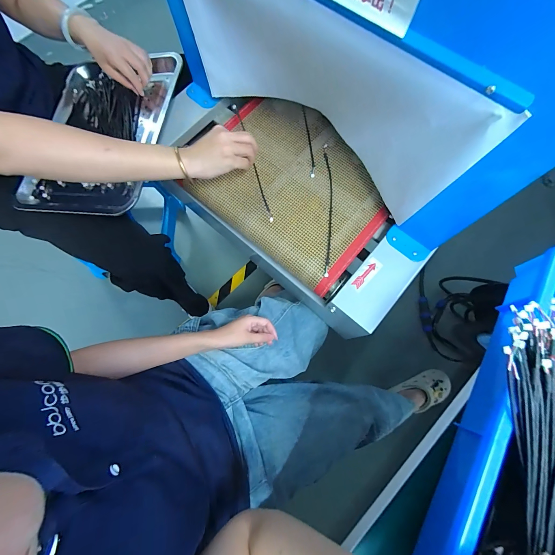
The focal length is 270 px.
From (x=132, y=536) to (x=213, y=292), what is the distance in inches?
35.49

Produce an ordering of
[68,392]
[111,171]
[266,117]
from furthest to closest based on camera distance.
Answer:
[266,117] → [111,171] → [68,392]

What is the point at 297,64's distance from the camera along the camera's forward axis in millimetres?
443

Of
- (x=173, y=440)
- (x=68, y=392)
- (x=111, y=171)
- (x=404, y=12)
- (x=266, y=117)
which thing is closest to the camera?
(x=404, y=12)

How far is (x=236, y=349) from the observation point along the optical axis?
541mm

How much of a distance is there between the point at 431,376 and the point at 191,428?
85.0 centimetres

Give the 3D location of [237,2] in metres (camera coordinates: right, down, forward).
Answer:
(-0.058, -0.404, 0.403)

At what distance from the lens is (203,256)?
3.841 feet

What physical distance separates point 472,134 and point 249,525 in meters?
0.507

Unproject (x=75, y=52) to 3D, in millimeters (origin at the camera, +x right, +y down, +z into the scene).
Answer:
(-478, -534, 650)

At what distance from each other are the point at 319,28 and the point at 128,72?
45.2cm

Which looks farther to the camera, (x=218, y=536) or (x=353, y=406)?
(x=353, y=406)

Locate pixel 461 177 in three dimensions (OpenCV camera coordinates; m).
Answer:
(0.227, -0.124, 0.339)

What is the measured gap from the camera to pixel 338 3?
28.8 centimetres

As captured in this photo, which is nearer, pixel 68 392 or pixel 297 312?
pixel 68 392

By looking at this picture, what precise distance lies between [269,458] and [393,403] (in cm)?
46.5

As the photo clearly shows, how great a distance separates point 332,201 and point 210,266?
29.20 inches

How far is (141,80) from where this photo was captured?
60.1cm

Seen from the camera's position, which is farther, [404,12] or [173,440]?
[173,440]

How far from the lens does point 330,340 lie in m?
1.068

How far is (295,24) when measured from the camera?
366 millimetres

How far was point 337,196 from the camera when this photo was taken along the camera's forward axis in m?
0.545

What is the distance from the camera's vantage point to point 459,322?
0.984m
